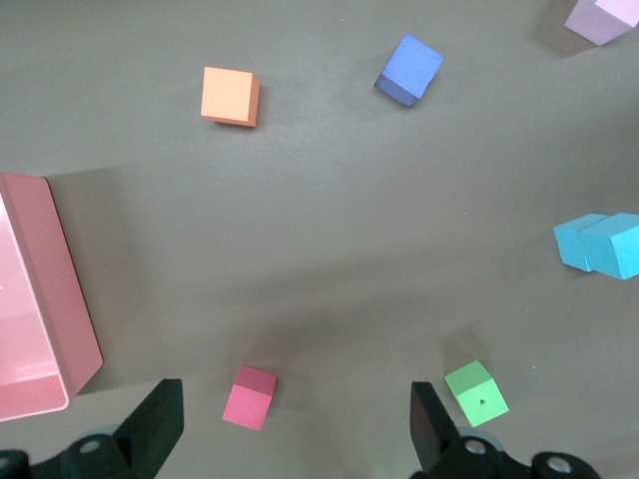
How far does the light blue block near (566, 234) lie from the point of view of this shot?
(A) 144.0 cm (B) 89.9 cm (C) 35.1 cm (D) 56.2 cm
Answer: (D) 56.2 cm
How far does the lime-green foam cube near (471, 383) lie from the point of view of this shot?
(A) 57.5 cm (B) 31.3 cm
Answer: (A) 57.5 cm
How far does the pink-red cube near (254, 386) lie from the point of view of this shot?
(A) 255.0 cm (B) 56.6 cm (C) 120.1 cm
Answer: (B) 56.6 cm
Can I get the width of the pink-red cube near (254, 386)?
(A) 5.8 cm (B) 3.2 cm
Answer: (A) 5.8 cm
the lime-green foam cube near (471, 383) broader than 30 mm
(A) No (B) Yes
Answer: (B) Yes
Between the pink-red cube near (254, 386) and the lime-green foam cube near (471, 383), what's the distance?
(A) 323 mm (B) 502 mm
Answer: (A) 323 mm
